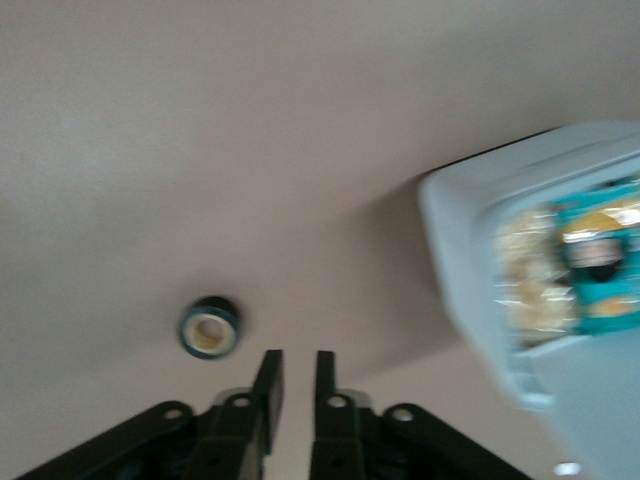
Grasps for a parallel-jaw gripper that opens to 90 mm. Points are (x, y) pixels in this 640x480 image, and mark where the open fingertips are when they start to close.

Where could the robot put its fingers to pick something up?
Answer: [[168, 316], [252, 338]]

